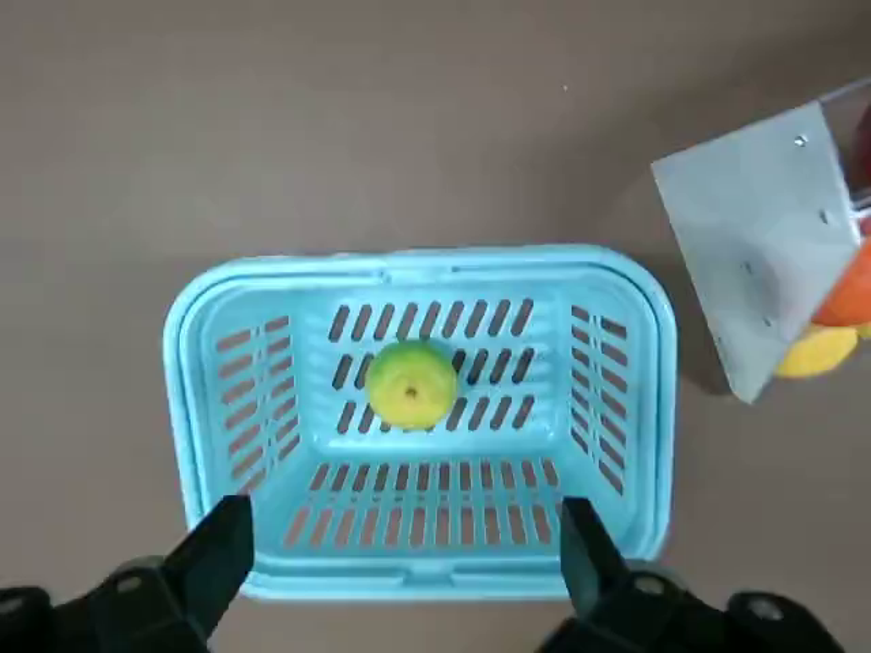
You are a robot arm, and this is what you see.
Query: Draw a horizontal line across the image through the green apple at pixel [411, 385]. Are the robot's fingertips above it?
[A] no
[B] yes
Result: A
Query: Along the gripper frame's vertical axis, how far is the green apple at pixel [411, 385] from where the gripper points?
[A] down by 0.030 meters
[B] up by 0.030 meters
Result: A
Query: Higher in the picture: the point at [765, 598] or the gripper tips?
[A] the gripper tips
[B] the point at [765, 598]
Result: A
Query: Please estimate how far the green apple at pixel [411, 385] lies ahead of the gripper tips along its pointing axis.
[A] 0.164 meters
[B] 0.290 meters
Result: B
